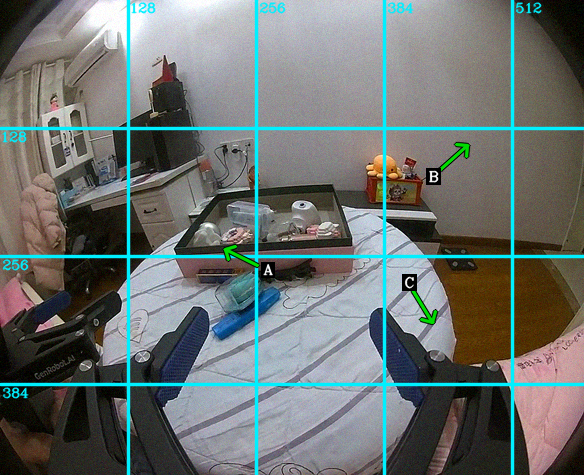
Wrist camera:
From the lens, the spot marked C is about 23.2 cm away.
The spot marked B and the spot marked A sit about 167.6 cm from each other.
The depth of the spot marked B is 105.3 cm.
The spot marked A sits 32.7 cm from the camera.
